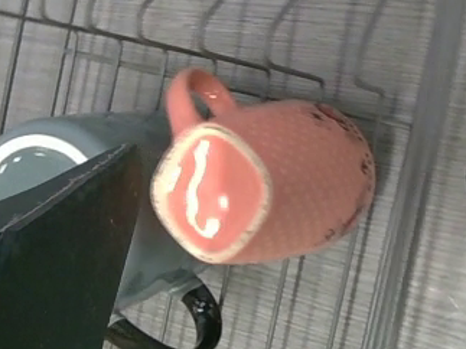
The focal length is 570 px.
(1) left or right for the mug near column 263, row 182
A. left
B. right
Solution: A
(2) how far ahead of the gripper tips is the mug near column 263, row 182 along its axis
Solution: 13 mm
